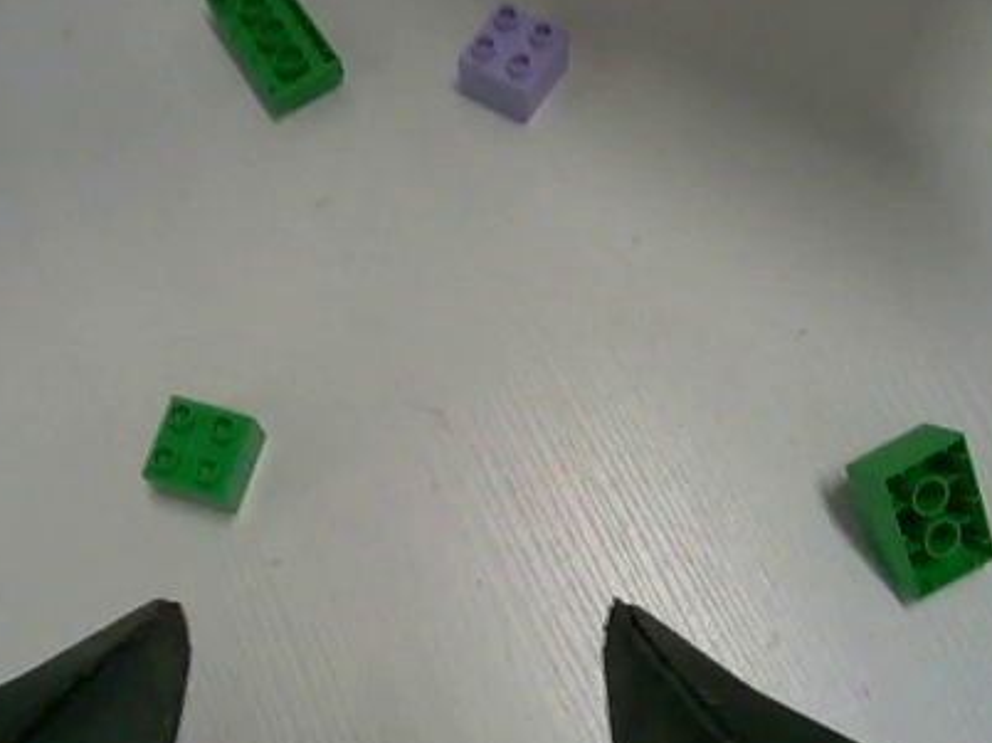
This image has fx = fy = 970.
Rotate this image 180 degrees: would the small green brick located at <914, 489> then appear higher than the chunkier dark green brick located at <267, 28>? Answer: Yes.
Scanning the picture left to right like English text, which would you reach first, the chunkier dark green brick located at <267, 28> or the light purple brick located at <514, 60>? Answer: The chunkier dark green brick.
Which way should the camera pan to bring the chunkier dark green brick located at <267, 28> to the centre of the view, right or left? Answer: Left.
In a mirrored, selfie-style preview of this shot, which way from the small green brick located at <914, 489> is the light purple brick located at <514, 60>: left or right? Answer: Right.
